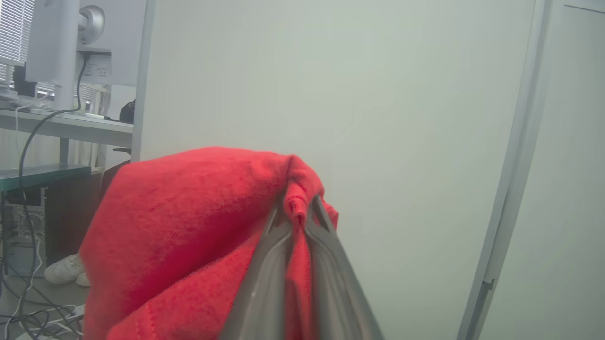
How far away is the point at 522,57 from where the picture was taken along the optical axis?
523 millimetres

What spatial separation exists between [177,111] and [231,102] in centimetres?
13.6

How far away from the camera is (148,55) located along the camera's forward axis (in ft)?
1.838

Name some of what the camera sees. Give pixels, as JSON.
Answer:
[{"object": "garment", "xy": [189, 213]}]

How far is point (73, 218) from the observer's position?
0.883 metres

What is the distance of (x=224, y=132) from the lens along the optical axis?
1.863 feet

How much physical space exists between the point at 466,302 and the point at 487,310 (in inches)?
2.77

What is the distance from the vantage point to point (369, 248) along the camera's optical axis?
1.913 ft

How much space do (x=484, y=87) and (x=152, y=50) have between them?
2.629 ft

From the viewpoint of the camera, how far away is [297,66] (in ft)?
1.800

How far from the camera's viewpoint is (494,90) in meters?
0.535

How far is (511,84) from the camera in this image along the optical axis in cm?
53.1

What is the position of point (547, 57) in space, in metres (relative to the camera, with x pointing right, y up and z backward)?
(0.586, 0.252, -0.519)

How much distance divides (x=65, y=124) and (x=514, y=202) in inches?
46.77

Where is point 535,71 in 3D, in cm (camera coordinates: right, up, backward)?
(55.7, 22.1, -52.5)
